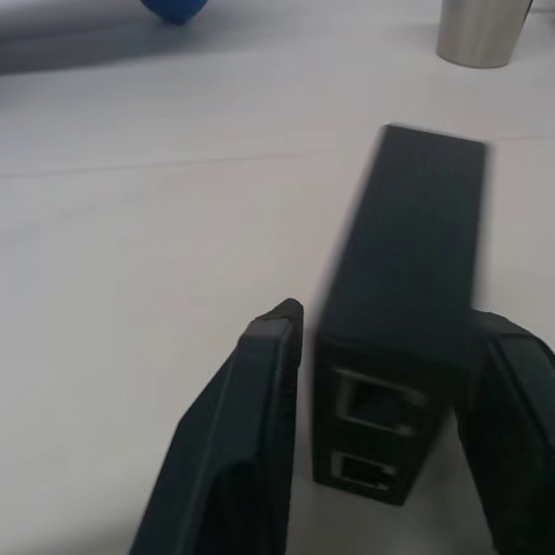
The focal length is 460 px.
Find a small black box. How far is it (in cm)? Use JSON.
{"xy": [394, 363], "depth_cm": 6.4}
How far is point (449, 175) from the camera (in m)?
0.089
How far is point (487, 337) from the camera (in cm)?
8.1
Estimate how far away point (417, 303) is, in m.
0.068
